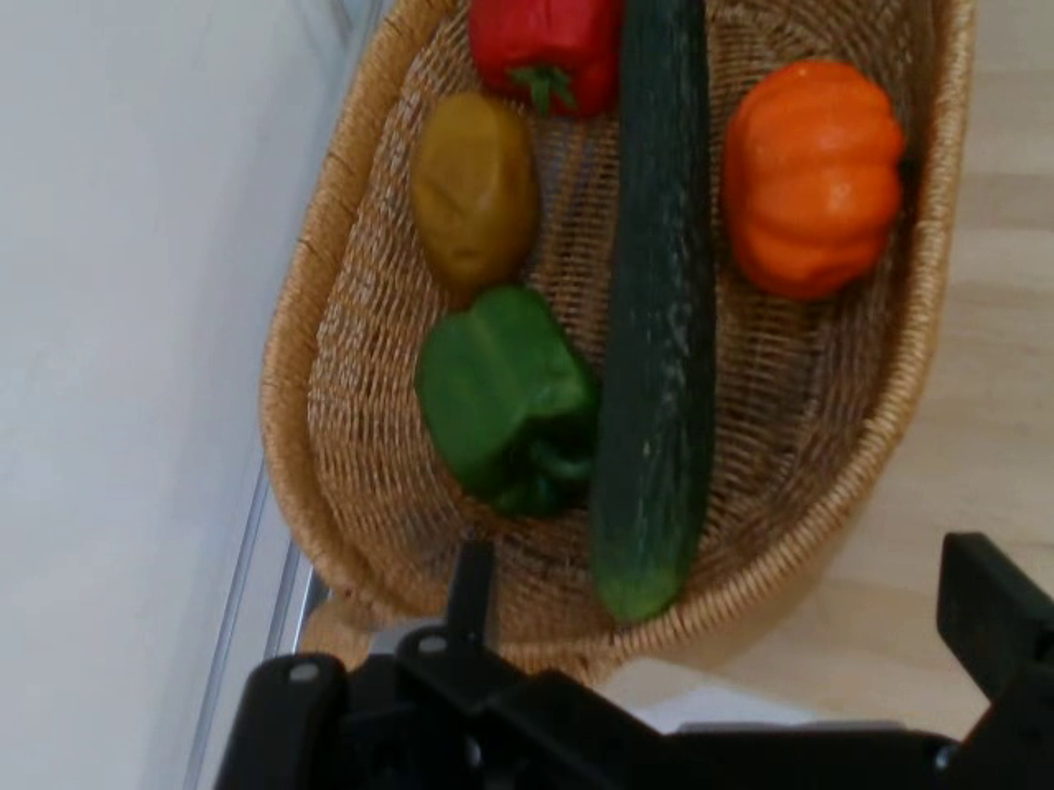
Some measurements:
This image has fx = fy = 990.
Seen from the camera, of the dark green cucumber and the red pepper at 547,53 the further one is the red pepper.
